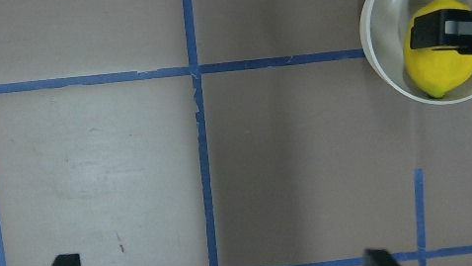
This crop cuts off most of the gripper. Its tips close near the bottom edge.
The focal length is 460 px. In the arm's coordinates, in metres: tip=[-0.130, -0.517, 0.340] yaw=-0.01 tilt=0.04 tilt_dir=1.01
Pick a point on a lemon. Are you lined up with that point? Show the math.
Lemon: pixel (438, 70)
Where the gripper would land: (190, 125)
Error right in the picture ≈ 0.237 m
Error up in the picture ≈ 0.057 m
Picture right, in the arm's axes = (cos(yaw), sin(yaw)) = (cos(-0.01), sin(-0.01)) = (1.000, -0.010)
Picture up, in the arm's axes = (-sin(yaw), cos(yaw)) = (0.010, 1.000)
Move = error right × picture right + error up × picture up = 0.237 × (1.000, -0.010) + 0.057 × (0.010, 1.000) = (0.238, 0.055) m
Target = tip + move = (-0.130, -0.517) + (0.238, 0.055) = (0.108, -0.462) m
Length of the move = √(0.238² + 0.055²) = 0.244 m
Lined up (within 0.02 m)? 0.244 ≥ 0.02, so no
